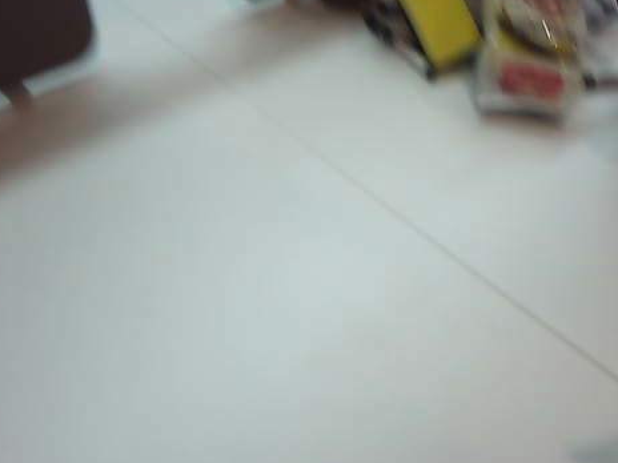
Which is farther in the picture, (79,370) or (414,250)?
(414,250)

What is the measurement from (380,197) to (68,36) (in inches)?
15.11

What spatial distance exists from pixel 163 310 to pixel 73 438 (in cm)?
12.4

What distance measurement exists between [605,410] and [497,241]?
0.19 meters

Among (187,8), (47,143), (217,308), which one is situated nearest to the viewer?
(217,308)

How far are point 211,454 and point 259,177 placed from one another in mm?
303

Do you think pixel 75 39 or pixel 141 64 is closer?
pixel 75 39

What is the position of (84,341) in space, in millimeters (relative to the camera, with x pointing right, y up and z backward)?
(-182, -89, -495)

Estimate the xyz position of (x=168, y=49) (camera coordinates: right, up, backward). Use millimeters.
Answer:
(-178, 231, -795)

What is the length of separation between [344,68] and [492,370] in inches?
18.00

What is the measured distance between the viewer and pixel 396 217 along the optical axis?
615 millimetres

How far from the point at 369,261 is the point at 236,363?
16.4 centimetres

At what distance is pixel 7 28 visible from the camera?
636mm

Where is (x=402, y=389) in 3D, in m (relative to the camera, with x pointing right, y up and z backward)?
(0.076, -0.127, -0.479)

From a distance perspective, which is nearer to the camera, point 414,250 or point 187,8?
point 414,250

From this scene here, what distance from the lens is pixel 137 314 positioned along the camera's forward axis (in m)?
0.52

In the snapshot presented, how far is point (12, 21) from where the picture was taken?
25.03 inches

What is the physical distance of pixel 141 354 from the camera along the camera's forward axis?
49.0 centimetres

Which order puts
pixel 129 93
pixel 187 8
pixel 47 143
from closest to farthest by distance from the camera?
1. pixel 47 143
2. pixel 129 93
3. pixel 187 8

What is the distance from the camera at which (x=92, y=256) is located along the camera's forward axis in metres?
0.56

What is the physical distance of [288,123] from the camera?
0.71m

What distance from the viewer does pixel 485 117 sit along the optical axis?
0.74 m

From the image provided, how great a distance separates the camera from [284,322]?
0.52 metres
